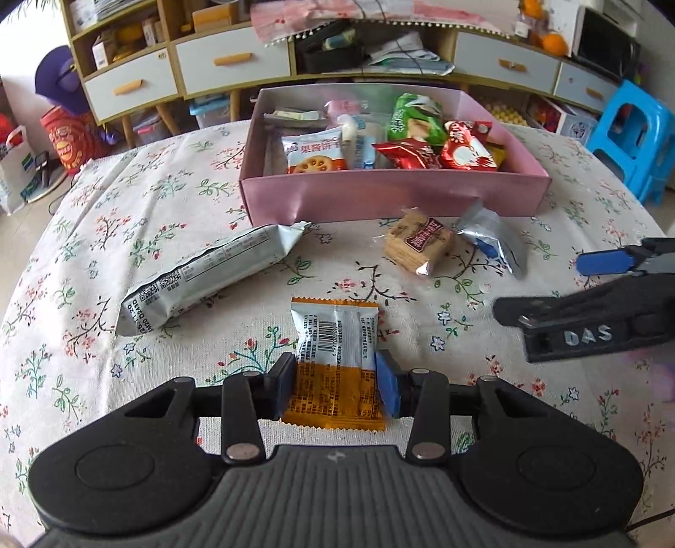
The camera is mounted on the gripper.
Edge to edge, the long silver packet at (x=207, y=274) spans 2.6 cm.
